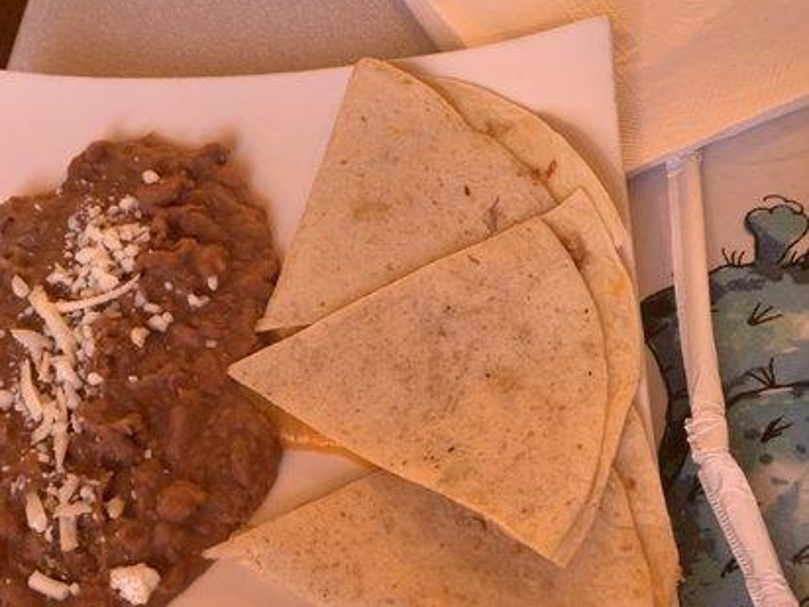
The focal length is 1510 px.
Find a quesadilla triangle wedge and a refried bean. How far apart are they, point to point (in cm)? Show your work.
Quesadilla triangle wedge: pixel (464, 382), depth ≈ 45.1 cm
Refried bean: pixel (101, 395), depth ≈ 48.4 cm
Difference in the image plane ≈ 11.3 cm
Depth difference = 48.4 - 45.1 = 3.3 cm
Distance = √(difference in the image plane² + depth difference²) = √(11.3² + 3.3²) = 11.8 cm
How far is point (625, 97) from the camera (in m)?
0.496
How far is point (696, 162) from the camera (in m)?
0.485
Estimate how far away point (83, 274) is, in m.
0.506
